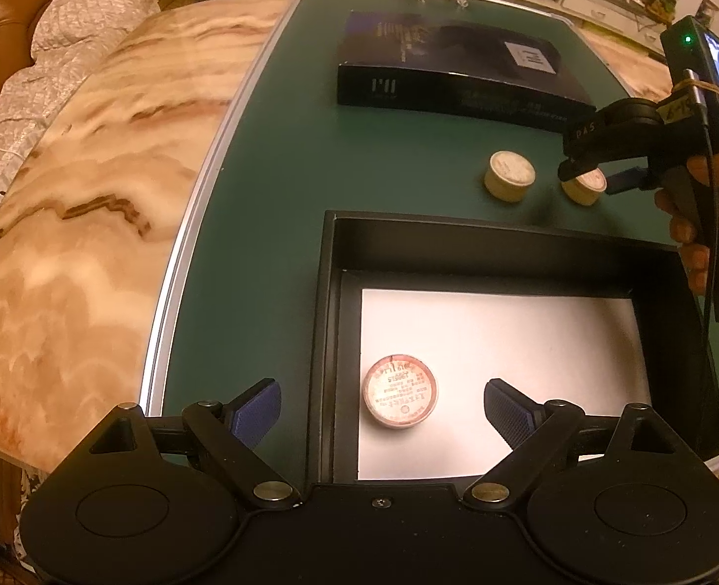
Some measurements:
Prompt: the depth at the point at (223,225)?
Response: Roughly 10.5 in

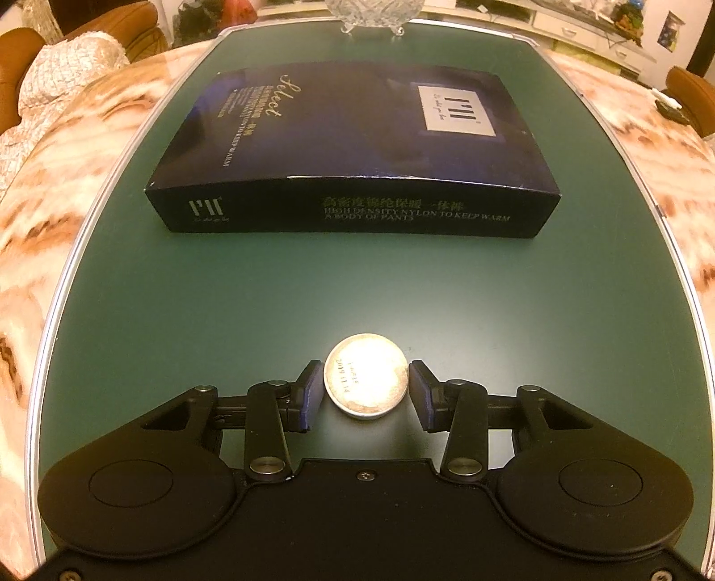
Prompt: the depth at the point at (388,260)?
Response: Roughly 8.3 in

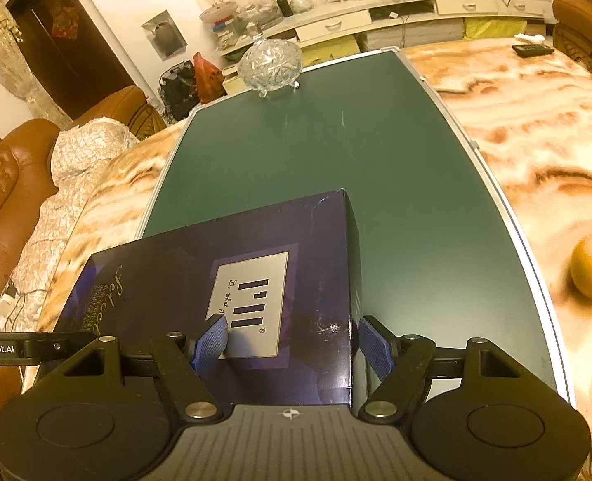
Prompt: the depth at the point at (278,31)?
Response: Roughly 61.7 in

